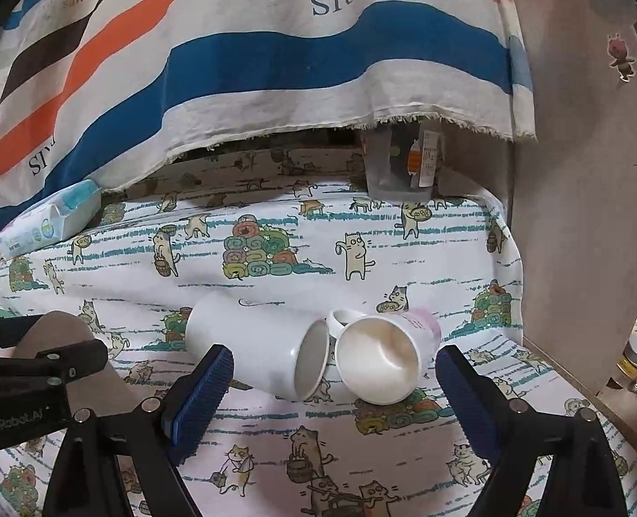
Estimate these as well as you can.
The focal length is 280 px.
1. Report the depth value at the cat-print table at [379, 255]. A rough figure will do.
Around 289 millimeters
2. Report the depth value at pixel [363, 102]. A rough figure will do.
Around 226 millimeters
3. Report the depth value at pixel [345, 248]. A rough figure will do.
Around 281 millimeters
4. Report the depth value at pixel [556, 324]. A rough figure will do.
Around 214 millimeters
5. Report the depth value at pixel [481, 487]. A rough figure will do.
Around 114 millimeters
6. Report the depth value at pixel [332, 270]. A rough figure will do.
Around 287 millimeters
7. Farther one, pixel [518, 312] or pixel [235, 173]?
Pixel [235, 173]
8. Checking: how far is pixel [332, 270] from the cat-print table at [379, 255]? A rough figure will do.
Around 53 millimeters
